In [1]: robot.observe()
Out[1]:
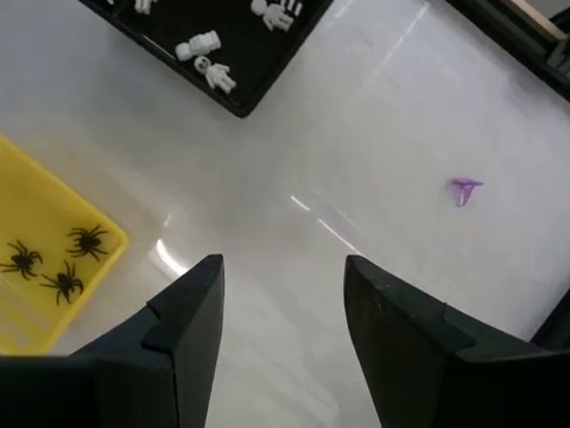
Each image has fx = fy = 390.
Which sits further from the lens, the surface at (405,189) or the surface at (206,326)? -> the surface at (405,189)
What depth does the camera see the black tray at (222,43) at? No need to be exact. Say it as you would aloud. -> twelve inches
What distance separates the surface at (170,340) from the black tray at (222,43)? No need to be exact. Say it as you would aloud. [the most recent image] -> eleven inches
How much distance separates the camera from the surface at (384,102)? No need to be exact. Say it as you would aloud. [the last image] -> thirteen inches
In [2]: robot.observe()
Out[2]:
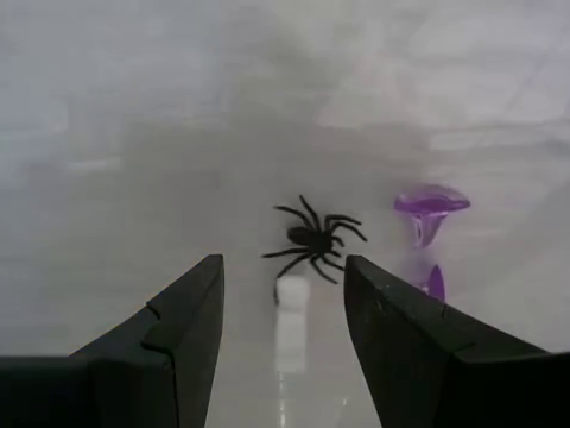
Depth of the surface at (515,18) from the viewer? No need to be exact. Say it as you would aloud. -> five inches
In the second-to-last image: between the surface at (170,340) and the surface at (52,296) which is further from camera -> the surface at (52,296)
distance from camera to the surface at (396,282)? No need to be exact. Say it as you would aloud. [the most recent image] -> four inches
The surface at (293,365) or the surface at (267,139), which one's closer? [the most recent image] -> the surface at (267,139)
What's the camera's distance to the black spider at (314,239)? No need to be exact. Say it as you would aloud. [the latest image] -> six inches
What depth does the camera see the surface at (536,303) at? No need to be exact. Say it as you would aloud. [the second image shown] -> six inches
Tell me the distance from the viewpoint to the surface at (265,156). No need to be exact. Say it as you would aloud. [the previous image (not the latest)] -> twelve inches
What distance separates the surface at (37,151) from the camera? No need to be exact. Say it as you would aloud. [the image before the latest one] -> twelve inches
